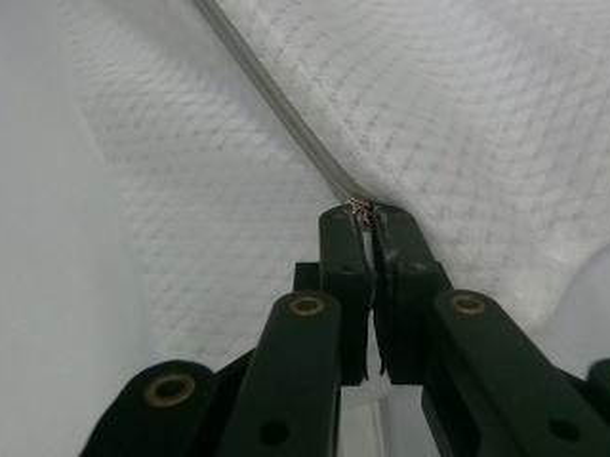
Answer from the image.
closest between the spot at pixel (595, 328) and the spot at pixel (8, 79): spot at pixel (595, 328)
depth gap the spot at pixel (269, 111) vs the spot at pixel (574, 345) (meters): 0.034
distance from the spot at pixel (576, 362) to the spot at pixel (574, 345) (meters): 0.007
